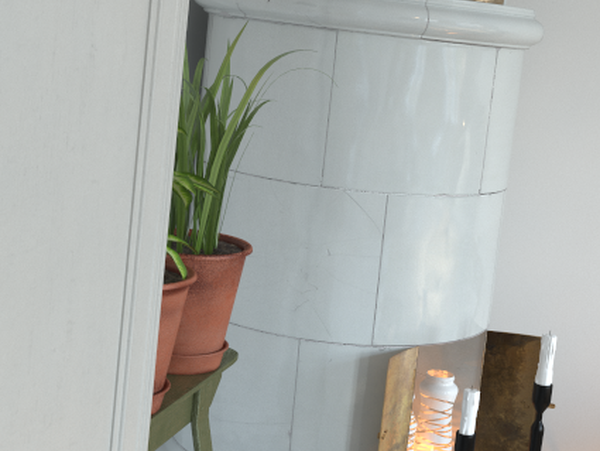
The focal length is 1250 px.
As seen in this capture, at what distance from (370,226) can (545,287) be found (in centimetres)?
84

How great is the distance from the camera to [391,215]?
8.25ft

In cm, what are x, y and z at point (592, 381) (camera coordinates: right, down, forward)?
(75, 40, 318)

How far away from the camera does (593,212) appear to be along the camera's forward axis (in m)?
3.12

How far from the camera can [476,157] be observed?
8.46ft

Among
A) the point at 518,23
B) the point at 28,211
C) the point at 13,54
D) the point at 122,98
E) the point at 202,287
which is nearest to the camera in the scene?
the point at 13,54

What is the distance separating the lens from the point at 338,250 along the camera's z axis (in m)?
2.52

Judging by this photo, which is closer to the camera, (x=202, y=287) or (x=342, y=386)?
(x=202, y=287)

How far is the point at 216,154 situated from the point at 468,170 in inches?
38.2

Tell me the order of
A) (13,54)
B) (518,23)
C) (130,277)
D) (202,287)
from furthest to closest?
(518,23), (202,287), (130,277), (13,54)

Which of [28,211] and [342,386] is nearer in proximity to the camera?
[28,211]

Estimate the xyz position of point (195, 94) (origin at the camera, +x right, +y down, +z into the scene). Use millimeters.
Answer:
(-141, -179, 1718)

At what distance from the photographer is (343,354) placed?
2557 millimetres

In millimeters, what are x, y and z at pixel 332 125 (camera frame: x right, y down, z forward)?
(65, -199, 2483)

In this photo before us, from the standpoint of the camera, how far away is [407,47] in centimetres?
245

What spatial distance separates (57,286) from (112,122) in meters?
0.11

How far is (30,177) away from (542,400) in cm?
189

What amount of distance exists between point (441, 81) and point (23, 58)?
1.85 m

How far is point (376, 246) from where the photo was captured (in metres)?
2.52

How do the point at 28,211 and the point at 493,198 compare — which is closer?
the point at 28,211

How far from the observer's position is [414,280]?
2.56m

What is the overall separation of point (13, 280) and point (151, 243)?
19cm

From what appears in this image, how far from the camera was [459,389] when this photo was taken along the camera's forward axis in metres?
2.86
